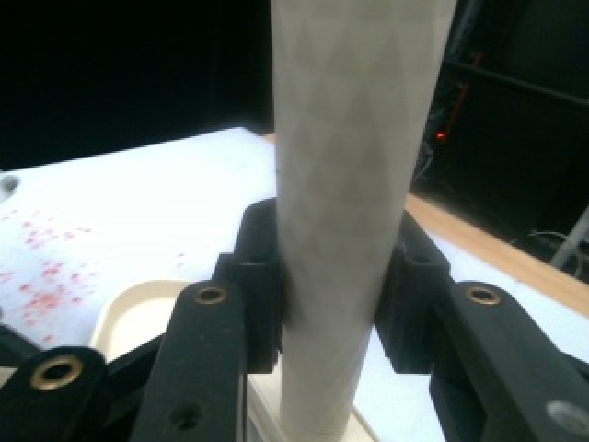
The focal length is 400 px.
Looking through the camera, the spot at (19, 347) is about 18.9 cm away.
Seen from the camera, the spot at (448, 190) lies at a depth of 186.9 cm.
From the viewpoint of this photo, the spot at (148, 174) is 41.7 cm away.
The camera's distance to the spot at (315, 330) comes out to 8.6 cm.
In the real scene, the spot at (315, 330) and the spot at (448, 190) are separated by 192.7 cm, point to point.
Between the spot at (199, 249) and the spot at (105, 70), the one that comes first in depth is the spot at (199, 249).
